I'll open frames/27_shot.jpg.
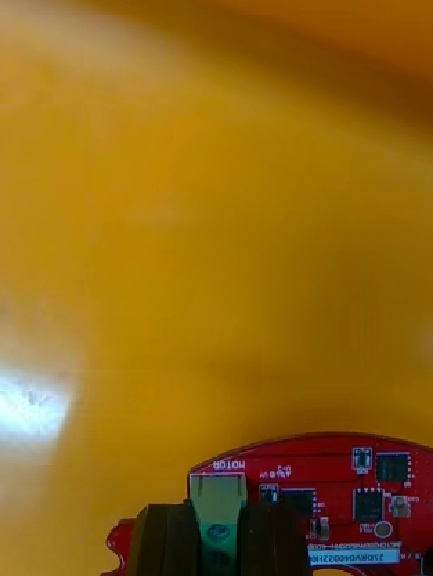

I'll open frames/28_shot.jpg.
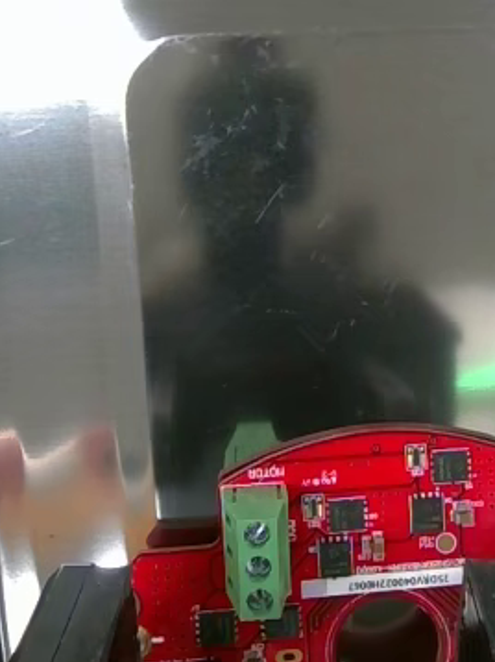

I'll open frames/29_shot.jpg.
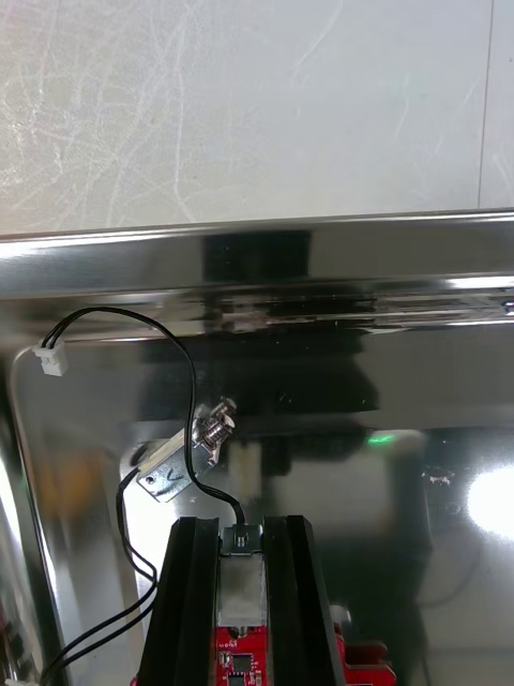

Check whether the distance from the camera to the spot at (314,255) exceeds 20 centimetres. No.
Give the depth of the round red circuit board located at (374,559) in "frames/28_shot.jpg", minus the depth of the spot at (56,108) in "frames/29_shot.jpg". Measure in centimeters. 2.3
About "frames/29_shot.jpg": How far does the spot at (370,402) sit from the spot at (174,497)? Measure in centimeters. 6.4
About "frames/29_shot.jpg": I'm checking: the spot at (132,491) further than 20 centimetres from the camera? No.
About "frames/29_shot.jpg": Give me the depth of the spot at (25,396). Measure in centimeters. 11.8
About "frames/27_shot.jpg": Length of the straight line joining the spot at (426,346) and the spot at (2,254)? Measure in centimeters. 10.2
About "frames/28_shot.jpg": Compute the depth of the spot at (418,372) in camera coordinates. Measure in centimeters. 12.3
